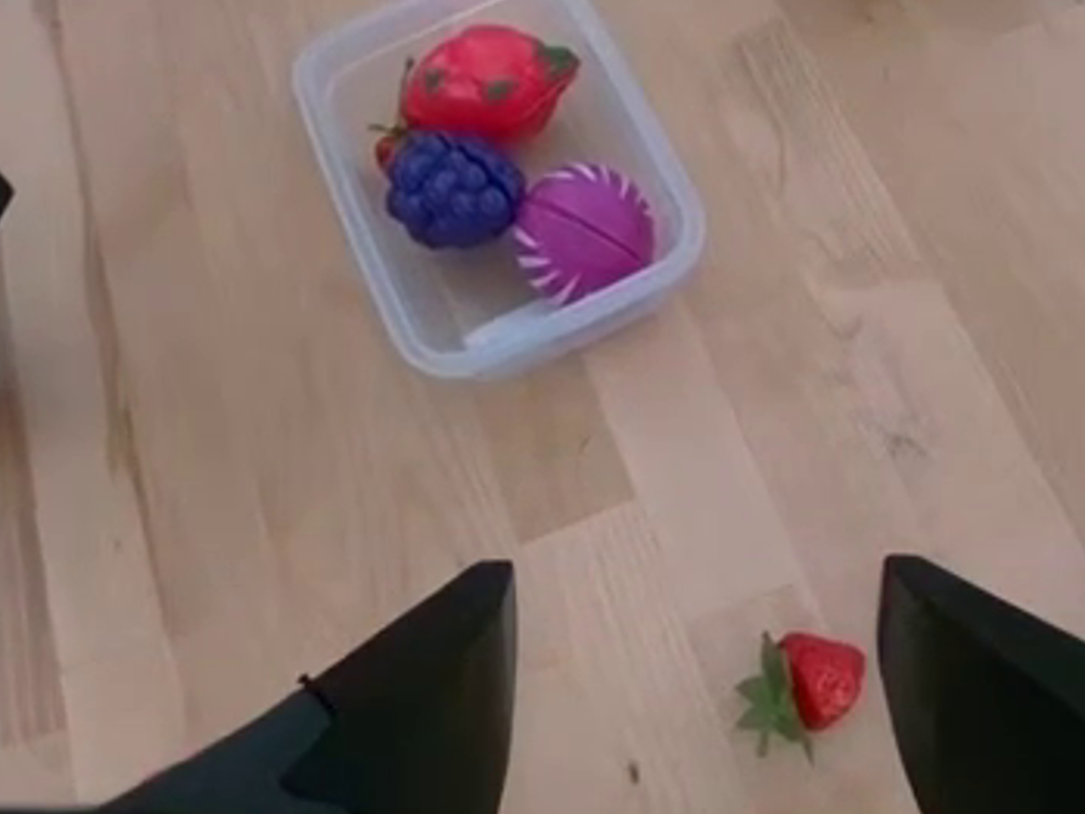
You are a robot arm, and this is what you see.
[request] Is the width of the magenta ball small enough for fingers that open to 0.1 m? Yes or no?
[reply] yes
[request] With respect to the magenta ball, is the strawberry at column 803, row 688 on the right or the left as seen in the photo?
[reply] right
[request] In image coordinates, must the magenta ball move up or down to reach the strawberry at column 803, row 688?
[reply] down
